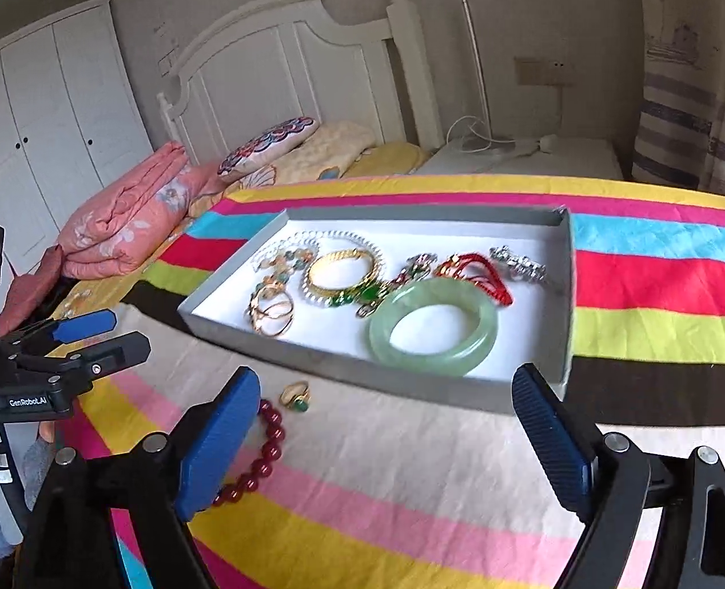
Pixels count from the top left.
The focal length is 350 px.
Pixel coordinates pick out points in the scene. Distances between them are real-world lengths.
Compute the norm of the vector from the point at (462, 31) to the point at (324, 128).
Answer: 21.6 in.
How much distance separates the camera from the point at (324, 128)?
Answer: 42.5 in.
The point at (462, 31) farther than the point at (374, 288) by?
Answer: 20.8 in.
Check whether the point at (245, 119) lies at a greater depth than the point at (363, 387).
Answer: Yes.
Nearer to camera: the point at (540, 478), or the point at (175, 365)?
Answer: The point at (540, 478).
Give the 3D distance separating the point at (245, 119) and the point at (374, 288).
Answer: 56.8 in.
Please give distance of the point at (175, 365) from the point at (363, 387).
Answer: 6.9 in.
